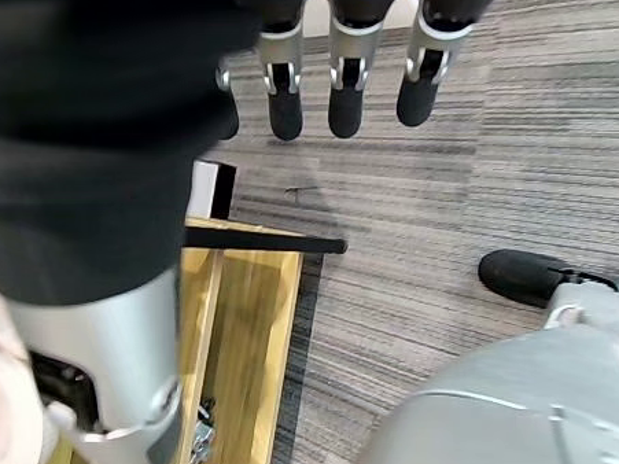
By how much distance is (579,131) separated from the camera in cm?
61.0

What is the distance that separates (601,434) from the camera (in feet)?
0.403

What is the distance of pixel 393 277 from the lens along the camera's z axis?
71.7 cm

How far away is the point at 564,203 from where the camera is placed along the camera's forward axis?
2.013 ft

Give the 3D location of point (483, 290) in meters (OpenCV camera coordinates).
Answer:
(0.244, 0.082, 0.653)

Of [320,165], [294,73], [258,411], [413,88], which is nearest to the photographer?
[294,73]

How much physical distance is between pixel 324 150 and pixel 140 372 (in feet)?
2.483

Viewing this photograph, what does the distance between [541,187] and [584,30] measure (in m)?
0.212

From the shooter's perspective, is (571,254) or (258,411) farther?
(258,411)

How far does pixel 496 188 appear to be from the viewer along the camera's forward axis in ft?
2.145

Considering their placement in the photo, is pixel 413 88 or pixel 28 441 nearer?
pixel 413 88

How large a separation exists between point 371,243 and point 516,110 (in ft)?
0.933

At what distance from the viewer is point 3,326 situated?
0.362 metres

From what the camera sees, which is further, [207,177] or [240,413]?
[207,177]

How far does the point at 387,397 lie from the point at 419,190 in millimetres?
330

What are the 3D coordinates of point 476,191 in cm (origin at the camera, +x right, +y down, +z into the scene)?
(24.1, -6.0, 66.5)

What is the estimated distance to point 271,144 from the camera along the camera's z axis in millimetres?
855

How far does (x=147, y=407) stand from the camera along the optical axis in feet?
0.207

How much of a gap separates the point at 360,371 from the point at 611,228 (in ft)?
1.317

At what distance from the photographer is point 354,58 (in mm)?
156

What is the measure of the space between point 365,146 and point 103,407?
729mm

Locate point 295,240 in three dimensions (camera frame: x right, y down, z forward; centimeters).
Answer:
(-2.1, 1.3, 62.6)

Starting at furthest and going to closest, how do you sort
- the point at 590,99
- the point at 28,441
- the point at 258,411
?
the point at 258,411
the point at 590,99
the point at 28,441
